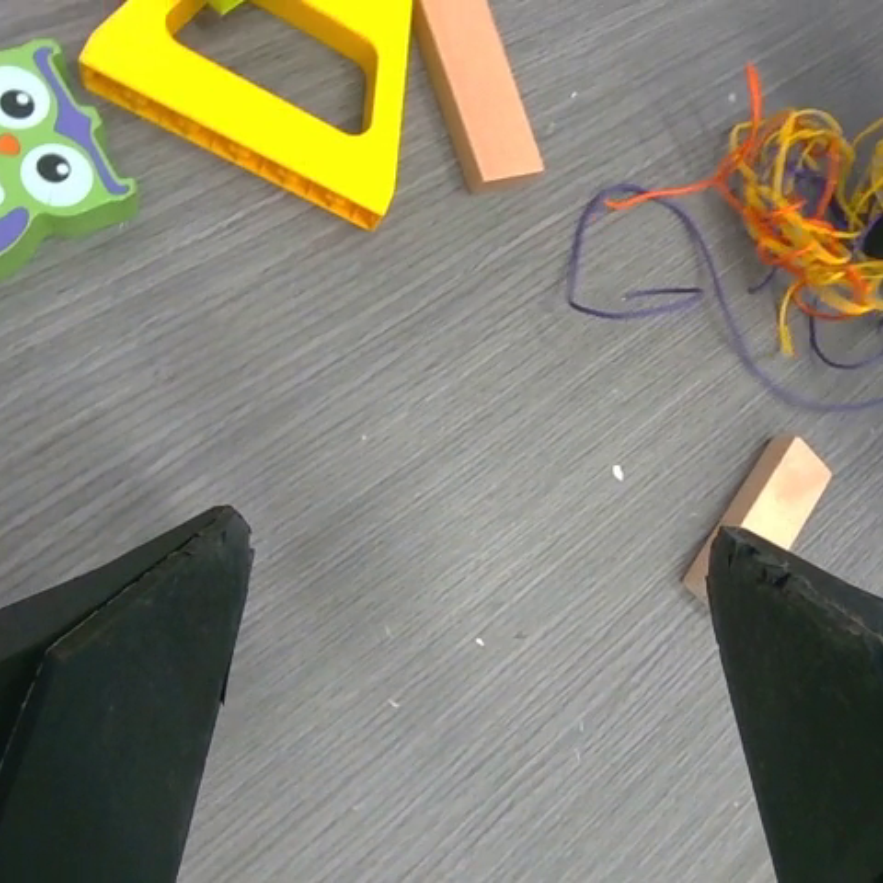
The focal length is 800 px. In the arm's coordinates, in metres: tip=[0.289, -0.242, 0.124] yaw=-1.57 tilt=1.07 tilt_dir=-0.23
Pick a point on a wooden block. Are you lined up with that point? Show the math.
Wooden block: pixel (457, 37)
Going straight down, the gripper lands at: (344, 551)
Gap right in the image ≈ 0.030 m
Gap up in the image ≈ 0.176 m
Image right, in the arm's axes = (cos(yaw), sin(yaw)) = (cos(-1.57), sin(-1.57)) = (0.001, -1.000)
Image up, in the arm's axes = (-sin(yaw), cos(yaw)) = (1.000, 0.001)
Move = gap right · image right + gap up · image up = 0.030 · (0.001, -1.000) + 0.176 · (1.000, 0.001) = (0.176, -0.030) m
New position = tip + move = (0.289, -0.242) + (0.176, -0.030) = (0.465, -0.272) m
Distance to move = √(0.176² + (-0.030)²) = 0.179 m
Lined up (within 0.02 m)? 0.179 ≥ 0.02, so no
